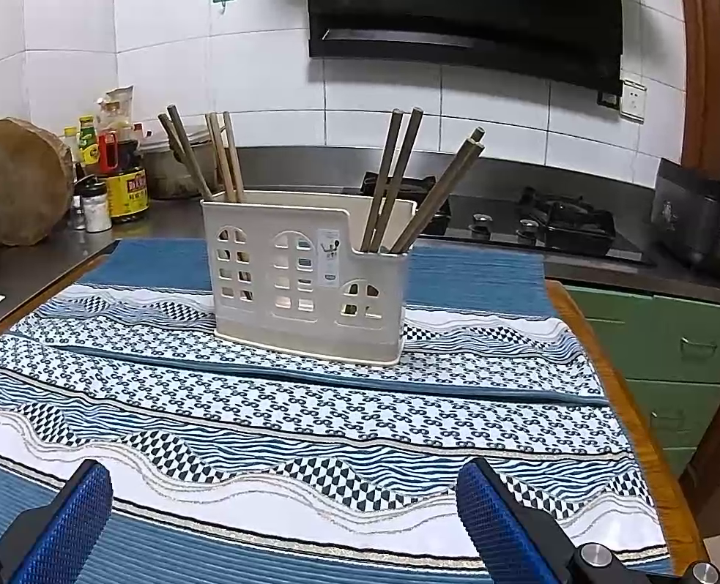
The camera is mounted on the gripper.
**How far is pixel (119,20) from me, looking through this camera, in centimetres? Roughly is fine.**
109

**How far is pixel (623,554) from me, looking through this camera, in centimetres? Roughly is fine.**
23

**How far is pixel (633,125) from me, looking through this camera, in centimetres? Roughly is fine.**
117

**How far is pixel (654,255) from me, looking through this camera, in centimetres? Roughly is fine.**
94

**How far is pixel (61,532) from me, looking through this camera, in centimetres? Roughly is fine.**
7

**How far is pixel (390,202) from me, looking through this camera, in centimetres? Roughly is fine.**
34

